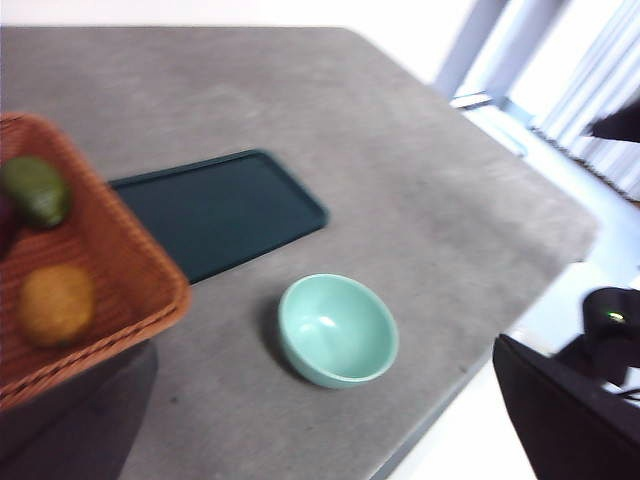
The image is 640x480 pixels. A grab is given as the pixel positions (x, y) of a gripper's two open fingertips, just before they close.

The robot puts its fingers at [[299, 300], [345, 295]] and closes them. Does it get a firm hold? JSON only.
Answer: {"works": false, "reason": "too_narrow"}

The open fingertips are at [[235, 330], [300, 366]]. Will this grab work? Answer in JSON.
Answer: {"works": false, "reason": "finger_hits_object"}

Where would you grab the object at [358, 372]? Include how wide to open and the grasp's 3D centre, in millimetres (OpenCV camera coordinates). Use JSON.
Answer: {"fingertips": [[254, 305], [314, 342]], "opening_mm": 72, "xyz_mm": [-44, 85, 463]}

